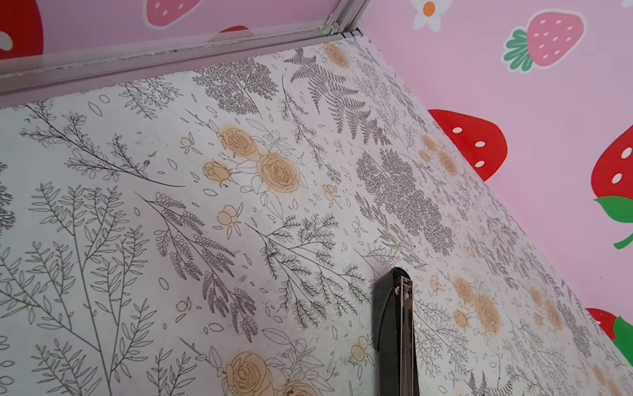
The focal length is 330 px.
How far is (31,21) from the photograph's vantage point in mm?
264

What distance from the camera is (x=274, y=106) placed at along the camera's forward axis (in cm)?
34.7

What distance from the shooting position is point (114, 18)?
0.31 metres

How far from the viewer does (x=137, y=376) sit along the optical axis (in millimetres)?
174

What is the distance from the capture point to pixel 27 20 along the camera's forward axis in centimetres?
26.2

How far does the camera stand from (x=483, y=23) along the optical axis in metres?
0.50

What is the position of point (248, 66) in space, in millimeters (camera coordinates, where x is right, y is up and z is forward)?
(-67, 123, 358)

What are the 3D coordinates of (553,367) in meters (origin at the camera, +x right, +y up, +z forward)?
(0.301, -0.200, 0.373)

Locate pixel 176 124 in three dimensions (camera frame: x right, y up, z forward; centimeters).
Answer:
(-10.7, 5.2, 27.4)

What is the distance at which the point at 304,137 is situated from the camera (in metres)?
0.35

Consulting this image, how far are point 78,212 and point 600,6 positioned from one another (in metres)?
0.60

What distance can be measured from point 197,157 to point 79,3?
136 millimetres

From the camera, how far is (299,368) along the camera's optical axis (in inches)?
8.56

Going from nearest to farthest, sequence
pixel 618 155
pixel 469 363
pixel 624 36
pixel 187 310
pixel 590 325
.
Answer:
pixel 187 310 < pixel 469 363 < pixel 624 36 < pixel 618 155 < pixel 590 325

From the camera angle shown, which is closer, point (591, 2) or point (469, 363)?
point (469, 363)

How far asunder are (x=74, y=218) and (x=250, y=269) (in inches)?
4.12

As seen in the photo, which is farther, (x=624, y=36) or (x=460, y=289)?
(x=624, y=36)

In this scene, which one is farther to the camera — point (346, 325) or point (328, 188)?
point (328, 188)

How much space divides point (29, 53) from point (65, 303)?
198 mm

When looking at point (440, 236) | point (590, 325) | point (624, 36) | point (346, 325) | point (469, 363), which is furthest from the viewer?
point (590, 325)

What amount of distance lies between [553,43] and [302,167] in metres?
0.41

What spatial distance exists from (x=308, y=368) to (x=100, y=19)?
30.6cm

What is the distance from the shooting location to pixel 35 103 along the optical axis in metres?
0.23
